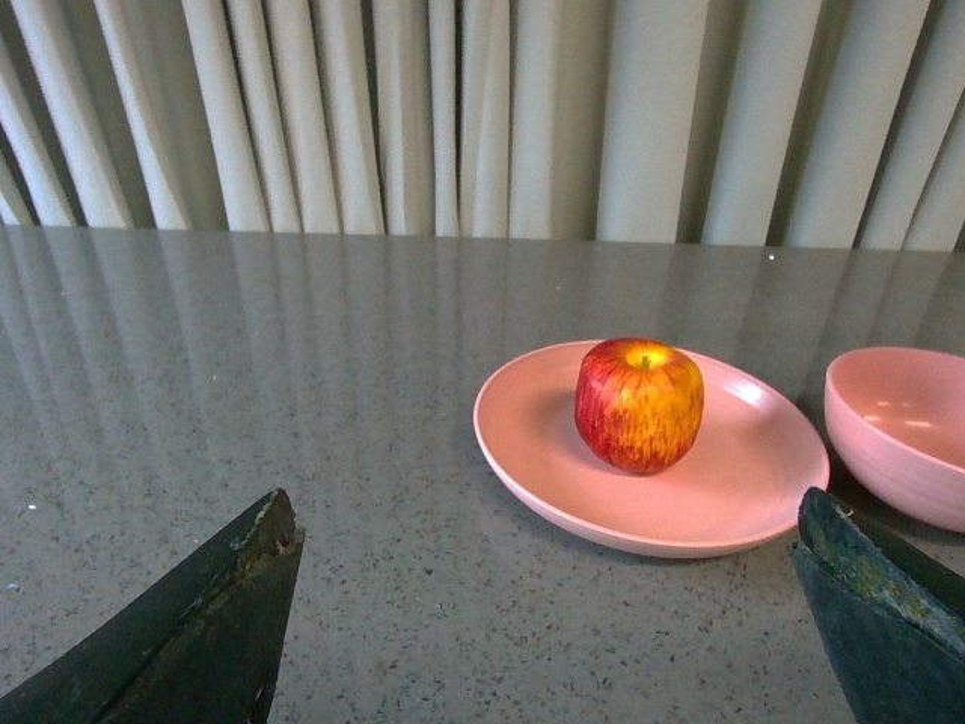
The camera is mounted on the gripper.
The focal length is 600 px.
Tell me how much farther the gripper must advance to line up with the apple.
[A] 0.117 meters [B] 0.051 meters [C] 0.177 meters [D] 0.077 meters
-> C
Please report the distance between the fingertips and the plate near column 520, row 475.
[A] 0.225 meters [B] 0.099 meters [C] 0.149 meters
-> A
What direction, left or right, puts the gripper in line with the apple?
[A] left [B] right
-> B
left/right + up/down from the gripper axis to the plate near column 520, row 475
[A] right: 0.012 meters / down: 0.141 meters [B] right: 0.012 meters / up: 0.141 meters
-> A
